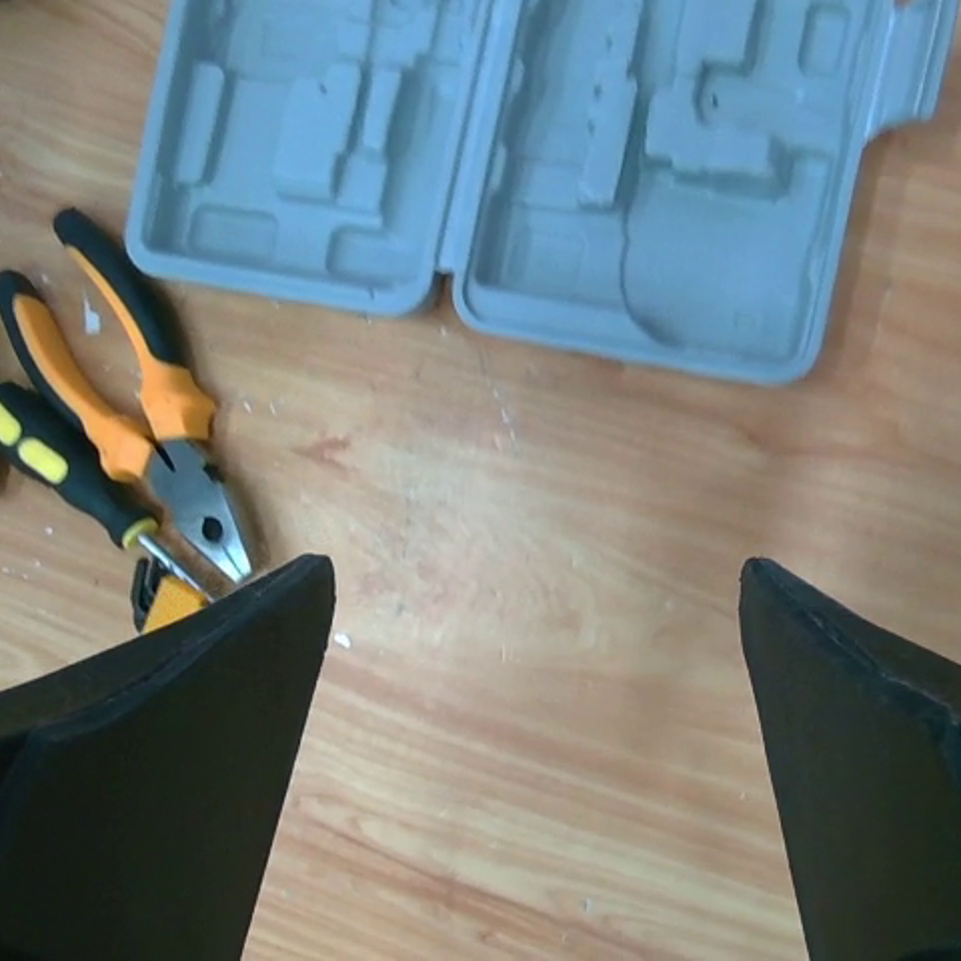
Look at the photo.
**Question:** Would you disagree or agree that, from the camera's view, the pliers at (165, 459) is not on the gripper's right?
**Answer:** Agree

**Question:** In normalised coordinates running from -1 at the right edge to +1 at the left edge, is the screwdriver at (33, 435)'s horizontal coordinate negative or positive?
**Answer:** Positive

